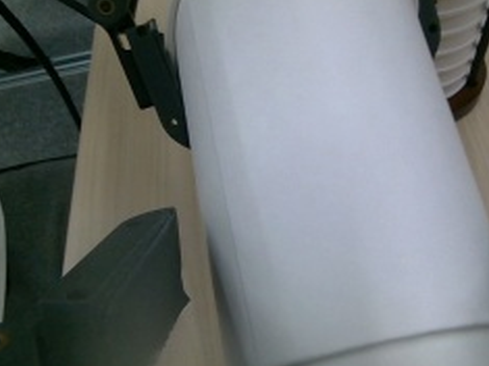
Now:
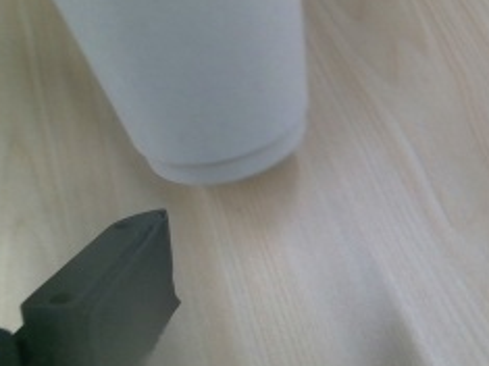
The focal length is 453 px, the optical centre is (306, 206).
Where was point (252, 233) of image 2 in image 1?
hidden
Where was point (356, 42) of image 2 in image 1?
hidden
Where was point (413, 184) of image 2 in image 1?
hidden
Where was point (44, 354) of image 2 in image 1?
on the gripper
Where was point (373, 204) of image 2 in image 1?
hidden
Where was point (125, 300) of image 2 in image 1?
on the gripper
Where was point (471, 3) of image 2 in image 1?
out of view
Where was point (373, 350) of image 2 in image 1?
out of view
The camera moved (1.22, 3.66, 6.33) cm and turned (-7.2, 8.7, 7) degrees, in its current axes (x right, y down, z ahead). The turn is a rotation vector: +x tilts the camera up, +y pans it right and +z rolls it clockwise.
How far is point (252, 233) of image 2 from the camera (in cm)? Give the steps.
Same point in image 1: hidden, so can't triangulate
Depth by eye: about 17.7 cm
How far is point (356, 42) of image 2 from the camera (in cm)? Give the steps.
Same point in image 1: hidden, so can't triangulate
Depth by eye: about 21.4 cm
